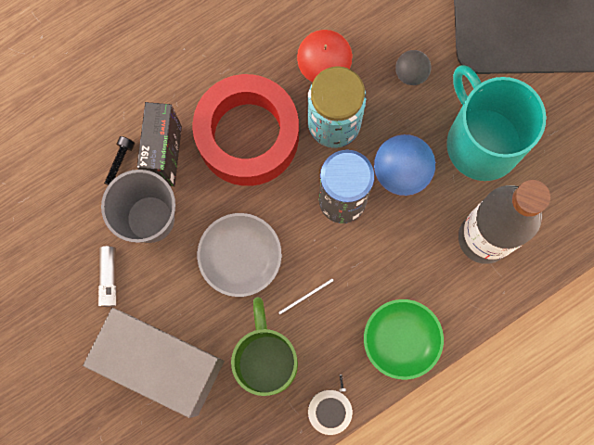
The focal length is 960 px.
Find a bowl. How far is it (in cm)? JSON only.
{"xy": [403, 339], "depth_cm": 105.3}
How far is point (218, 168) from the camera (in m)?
1.043
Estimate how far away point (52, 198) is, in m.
1.087
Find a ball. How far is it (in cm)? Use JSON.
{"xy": [405, 165], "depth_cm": 102.3}
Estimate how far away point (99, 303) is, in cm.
105.2
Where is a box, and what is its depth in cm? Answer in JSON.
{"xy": [153, 363], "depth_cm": 97.3}
